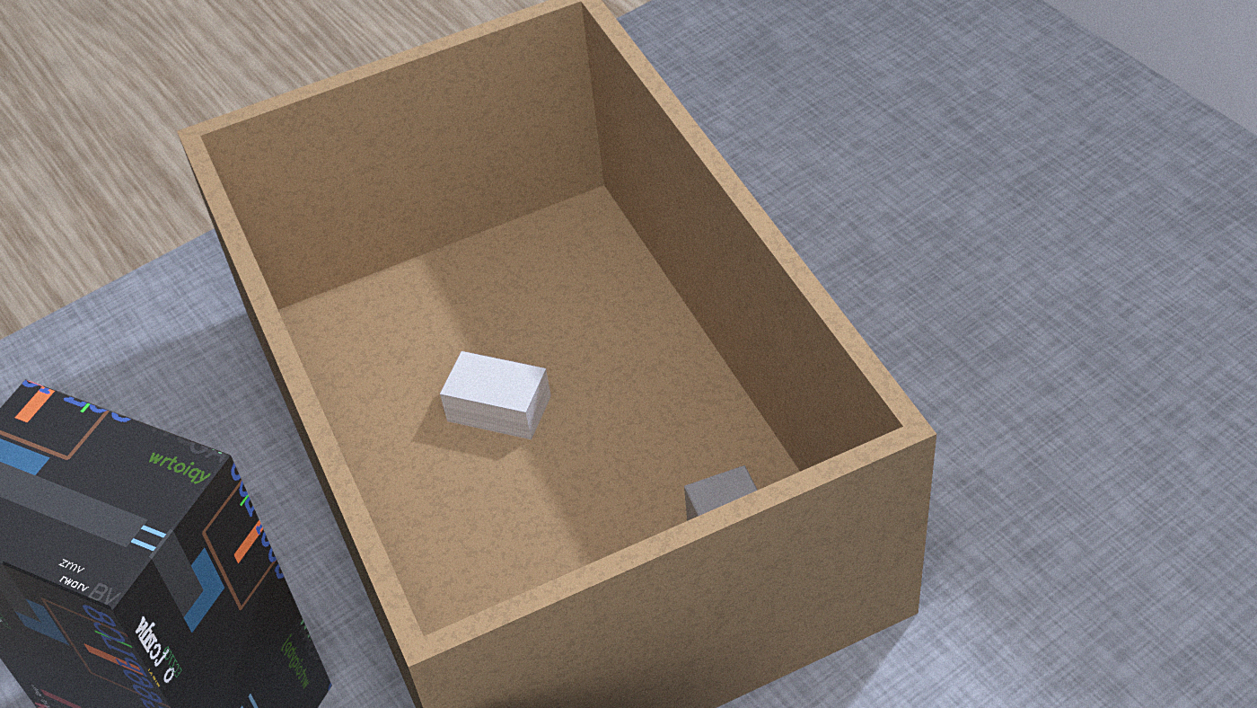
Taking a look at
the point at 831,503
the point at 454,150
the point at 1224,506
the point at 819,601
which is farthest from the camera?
the point at 454,150

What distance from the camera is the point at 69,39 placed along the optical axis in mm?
2018

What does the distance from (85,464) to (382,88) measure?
0.256 meters

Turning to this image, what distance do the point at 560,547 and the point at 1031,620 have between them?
19.7 cm

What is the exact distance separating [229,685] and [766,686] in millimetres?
209

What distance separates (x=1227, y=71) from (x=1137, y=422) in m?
0.218

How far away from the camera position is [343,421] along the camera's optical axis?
75.2 centimetres

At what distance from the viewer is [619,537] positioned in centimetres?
69.8

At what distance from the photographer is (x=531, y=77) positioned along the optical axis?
0.771m

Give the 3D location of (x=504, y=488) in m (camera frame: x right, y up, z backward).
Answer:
(-0.055, -0.059, -0.720)

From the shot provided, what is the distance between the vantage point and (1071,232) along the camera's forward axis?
79.7 centimetres

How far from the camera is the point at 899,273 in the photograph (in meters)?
0.789

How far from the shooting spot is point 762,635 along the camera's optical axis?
0.621 metres

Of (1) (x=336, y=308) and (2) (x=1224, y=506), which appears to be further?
(1) (x=336, y=308)

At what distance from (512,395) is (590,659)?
179 mm

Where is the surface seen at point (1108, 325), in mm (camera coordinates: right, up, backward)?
(223, 13, -757)

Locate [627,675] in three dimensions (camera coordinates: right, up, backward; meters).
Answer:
(0.000, -0.118, -0.597)

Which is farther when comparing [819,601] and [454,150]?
[454,150]

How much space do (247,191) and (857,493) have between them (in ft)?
1.077

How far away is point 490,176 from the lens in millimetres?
803

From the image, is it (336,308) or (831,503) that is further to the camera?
(336,308)

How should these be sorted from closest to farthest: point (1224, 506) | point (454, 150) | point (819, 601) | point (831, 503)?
point (831, 503)
point (819, 601)
point (1224, 506)
point (454, 150)

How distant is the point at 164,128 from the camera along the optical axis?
189.3 cm
